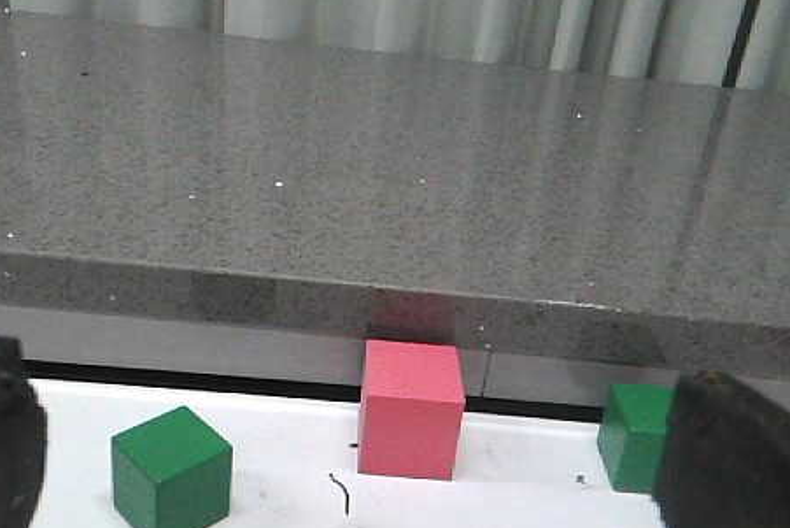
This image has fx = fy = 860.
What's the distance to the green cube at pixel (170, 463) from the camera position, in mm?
around 457 mm
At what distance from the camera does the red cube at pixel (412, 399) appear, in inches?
around 20.0 in
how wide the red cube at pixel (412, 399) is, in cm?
around 6.0 cm
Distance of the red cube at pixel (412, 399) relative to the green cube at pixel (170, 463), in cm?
around 14.2 cm
